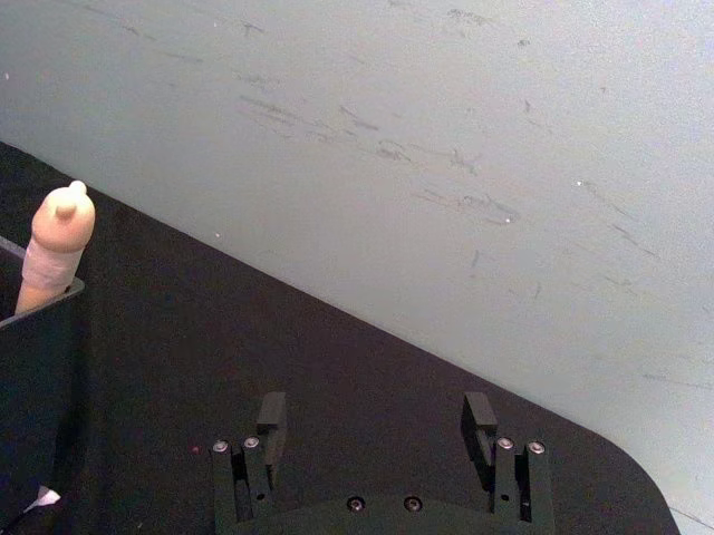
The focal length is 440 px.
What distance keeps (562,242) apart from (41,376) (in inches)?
14.66

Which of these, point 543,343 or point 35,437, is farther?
point 543,343

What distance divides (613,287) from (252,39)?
38.7 cm

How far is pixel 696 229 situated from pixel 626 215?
0.170 feet

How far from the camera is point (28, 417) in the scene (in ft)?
0.60

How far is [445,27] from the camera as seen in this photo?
345 millimetres

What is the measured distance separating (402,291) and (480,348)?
9.6cm

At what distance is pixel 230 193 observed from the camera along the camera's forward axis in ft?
1.49

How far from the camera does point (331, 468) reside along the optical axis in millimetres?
303

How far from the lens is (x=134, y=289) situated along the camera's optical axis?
37.4cm

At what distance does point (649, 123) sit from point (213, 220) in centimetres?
40.4

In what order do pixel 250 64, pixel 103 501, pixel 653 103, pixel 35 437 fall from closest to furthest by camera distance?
1. pixel 35 437
2. pixel 103 501
3. pixel 653 103
4. pixel 250 64

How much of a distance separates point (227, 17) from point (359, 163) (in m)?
0.18

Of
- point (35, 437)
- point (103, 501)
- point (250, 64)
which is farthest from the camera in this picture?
point (250, 64)

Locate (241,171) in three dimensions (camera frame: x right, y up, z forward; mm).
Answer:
(-114, 97, 441)

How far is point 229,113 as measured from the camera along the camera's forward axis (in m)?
0.42

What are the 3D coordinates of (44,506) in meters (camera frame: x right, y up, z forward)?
(-0.167, -0.128, 0.234)

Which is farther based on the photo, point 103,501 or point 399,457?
point 399,457

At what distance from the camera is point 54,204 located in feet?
0.46

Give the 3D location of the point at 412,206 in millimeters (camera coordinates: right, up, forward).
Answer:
(53, 56, 404)

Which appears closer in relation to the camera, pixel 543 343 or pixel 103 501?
pixel 103 501

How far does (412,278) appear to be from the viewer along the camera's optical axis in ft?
1.41

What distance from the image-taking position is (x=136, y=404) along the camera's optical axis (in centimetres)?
29.4
